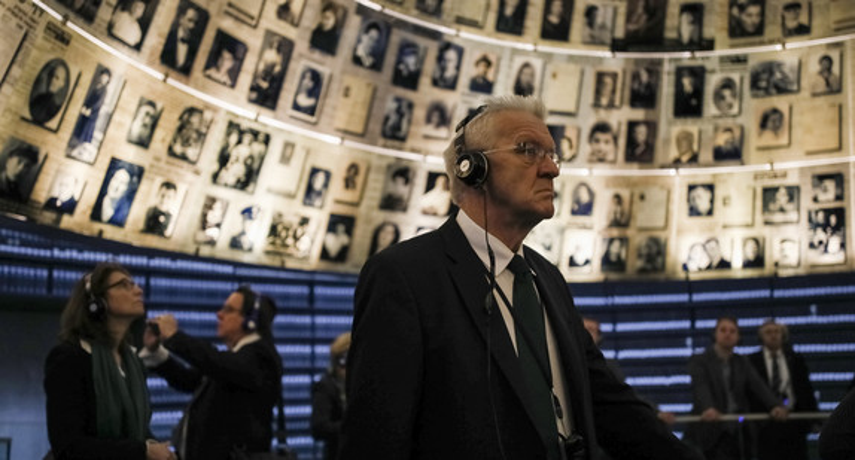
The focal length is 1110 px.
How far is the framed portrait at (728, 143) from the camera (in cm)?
1035.9
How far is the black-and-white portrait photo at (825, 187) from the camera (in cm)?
1005.5
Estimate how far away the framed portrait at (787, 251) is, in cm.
1007.0
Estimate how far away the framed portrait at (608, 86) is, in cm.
1057.0
